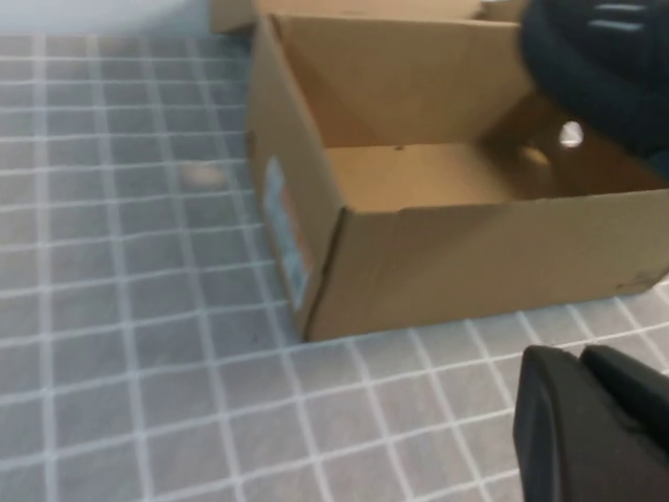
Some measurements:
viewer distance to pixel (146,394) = 38.6cm.
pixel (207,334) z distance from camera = 42.3cm.
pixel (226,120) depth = 58.3cm.
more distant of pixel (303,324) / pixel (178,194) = Pixel (178,194).
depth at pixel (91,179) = 49.9cm.
